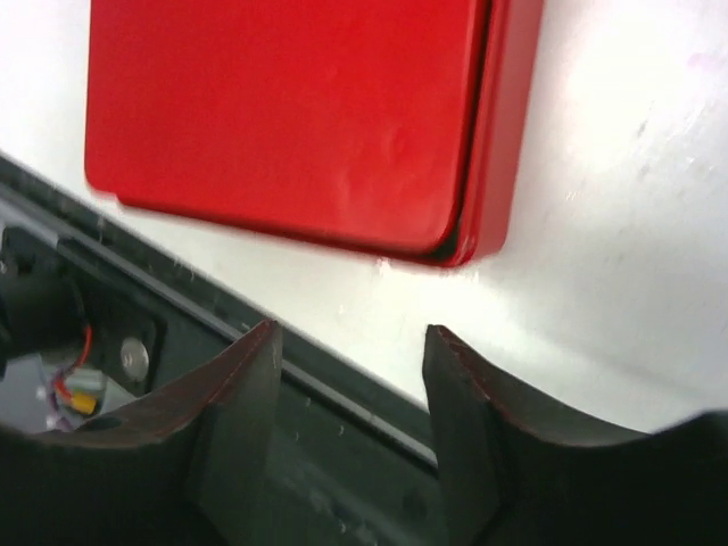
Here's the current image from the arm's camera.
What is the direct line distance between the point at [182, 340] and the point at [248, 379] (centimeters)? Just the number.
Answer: 27.0
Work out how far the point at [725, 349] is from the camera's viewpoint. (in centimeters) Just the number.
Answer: 20.0
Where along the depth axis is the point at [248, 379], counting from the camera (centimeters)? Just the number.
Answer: 10.2
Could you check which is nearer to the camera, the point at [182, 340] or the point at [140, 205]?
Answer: point at [140, 205]
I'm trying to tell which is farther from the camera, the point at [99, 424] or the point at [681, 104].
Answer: point at [681, 104]
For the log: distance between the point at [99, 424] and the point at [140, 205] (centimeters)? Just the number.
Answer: 19.2
